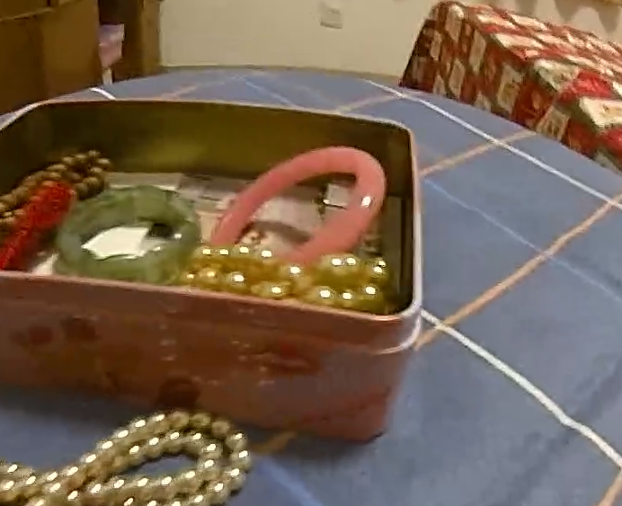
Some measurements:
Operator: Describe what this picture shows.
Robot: An open pink tin holding bangles and beaded jewelry sits on a table with a blue lined cloth, with a pearl-like bead strand lying in front of it.
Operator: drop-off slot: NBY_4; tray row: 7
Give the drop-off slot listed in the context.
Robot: NBY_4
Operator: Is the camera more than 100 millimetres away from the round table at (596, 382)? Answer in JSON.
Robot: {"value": true}
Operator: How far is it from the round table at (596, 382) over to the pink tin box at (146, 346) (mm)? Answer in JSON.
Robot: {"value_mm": 166}
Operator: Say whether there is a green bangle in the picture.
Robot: Yes, there is.
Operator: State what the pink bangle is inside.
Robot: The pink bangle is inside the open metal tin.
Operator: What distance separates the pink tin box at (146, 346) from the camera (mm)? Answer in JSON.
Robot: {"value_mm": 153}
